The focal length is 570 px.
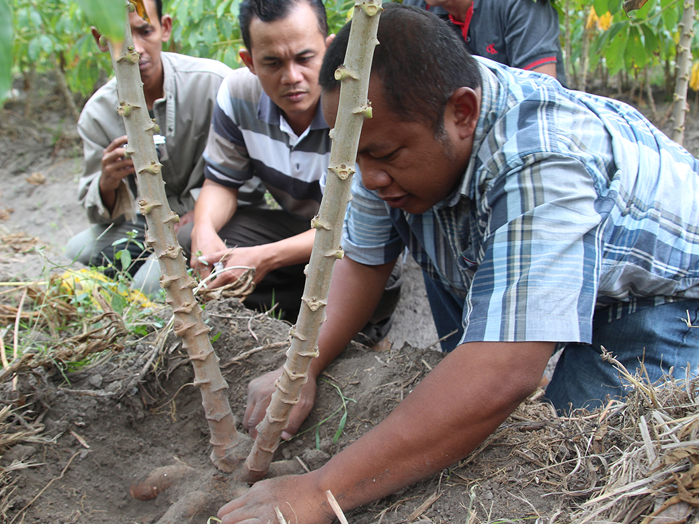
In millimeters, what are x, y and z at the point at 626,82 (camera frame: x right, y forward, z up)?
(2581, 5273, 1678)

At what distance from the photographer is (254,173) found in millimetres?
2781

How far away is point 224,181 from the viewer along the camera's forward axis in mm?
2670

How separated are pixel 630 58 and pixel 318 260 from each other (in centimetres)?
261

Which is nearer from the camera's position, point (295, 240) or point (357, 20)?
point (357, 20)

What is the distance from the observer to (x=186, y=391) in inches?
64.3

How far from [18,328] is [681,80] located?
2541mm

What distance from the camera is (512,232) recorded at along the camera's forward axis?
3.58 feet

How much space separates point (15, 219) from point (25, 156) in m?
1.28

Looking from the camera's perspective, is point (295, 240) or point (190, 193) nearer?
point (295, 240)

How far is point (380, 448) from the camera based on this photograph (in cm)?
109

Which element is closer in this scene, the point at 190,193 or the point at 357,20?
the point at 357,20

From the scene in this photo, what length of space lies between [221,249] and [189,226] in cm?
54

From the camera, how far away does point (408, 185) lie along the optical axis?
4.07ft

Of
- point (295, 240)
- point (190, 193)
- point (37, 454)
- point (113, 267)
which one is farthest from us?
point (190, 193)

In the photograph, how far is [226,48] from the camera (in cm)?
342

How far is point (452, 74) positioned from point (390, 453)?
77 cm

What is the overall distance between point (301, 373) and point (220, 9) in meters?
2.66

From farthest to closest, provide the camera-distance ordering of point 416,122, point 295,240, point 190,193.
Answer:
point 190,193
point 295,240
point 416,122

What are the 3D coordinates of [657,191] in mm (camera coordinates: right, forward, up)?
(758, 1391, 173)

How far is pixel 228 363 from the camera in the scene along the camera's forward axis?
1.67 metres

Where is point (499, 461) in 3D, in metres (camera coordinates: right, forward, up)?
(0.31, 1.19, -0.42)

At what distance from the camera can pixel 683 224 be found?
1414mm
